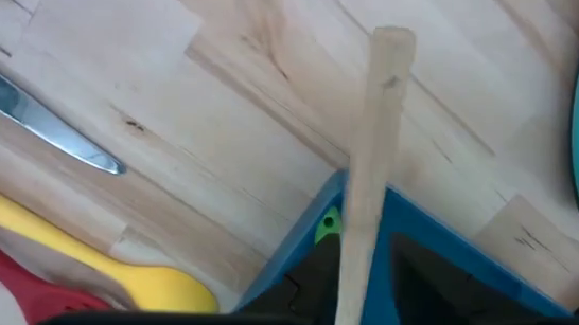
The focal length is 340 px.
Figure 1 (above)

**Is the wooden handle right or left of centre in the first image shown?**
right

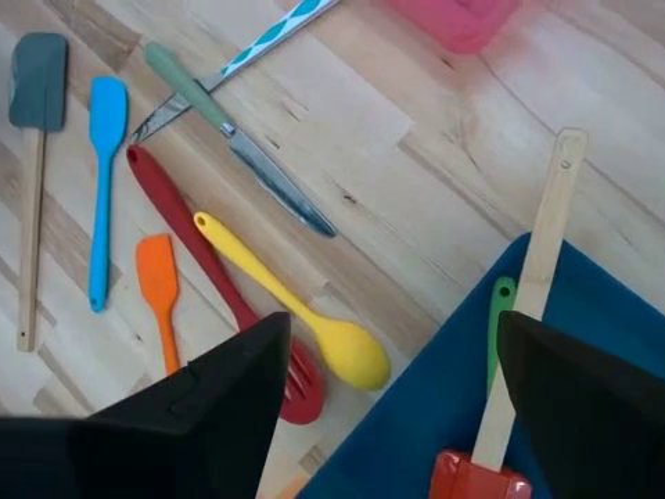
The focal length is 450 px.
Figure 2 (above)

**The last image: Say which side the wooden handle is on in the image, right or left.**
left

